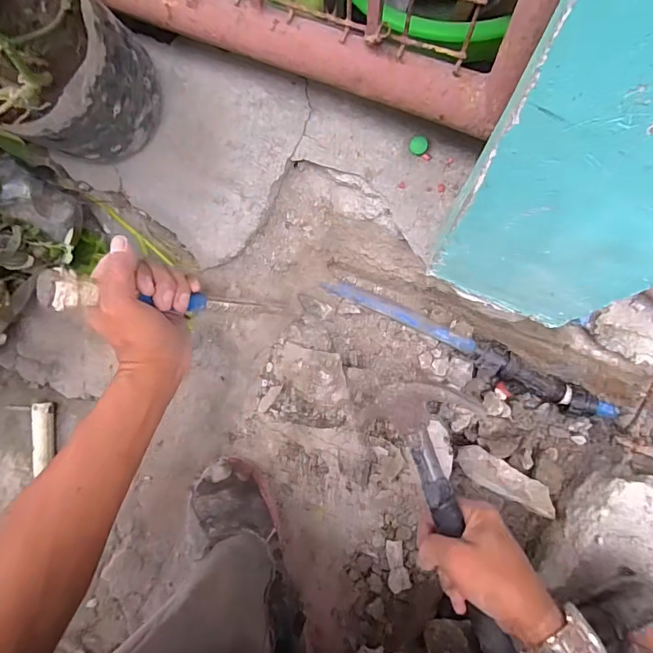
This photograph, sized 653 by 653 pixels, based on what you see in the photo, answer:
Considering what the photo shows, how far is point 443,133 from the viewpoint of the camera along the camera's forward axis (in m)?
0.485

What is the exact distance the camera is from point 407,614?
21.52 inches

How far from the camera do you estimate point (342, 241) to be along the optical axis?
58.4 centimetres

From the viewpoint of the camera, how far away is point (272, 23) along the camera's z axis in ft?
1.386

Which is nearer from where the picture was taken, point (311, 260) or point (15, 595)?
point (15, 595)

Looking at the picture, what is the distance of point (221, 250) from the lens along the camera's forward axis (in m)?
0.548

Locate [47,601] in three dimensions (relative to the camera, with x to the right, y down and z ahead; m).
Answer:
(-0.192, 0.189, 0.313)

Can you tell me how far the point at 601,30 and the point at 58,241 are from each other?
483 millimetres

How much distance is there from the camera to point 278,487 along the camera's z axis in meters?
0.576

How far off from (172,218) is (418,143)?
297mm

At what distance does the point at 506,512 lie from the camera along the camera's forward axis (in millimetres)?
604

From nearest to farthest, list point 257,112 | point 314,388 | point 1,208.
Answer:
point 1,208
point 257,112
point 314,388

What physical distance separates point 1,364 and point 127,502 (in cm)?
22.5

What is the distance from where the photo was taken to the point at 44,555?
12.33 inches

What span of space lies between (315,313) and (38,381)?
34.9 centimetres

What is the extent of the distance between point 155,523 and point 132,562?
2.11 inches

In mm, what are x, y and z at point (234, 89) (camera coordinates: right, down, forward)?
(-102, -264, 507)

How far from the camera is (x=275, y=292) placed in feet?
1.938

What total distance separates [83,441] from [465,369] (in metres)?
0.454

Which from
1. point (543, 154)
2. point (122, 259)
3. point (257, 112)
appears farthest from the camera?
point (257, 112)

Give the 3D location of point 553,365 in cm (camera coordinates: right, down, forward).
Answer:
(32.3, 5.6, 62.4)

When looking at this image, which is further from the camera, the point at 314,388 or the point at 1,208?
the point at 314,388

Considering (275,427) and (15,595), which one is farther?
(275,427)
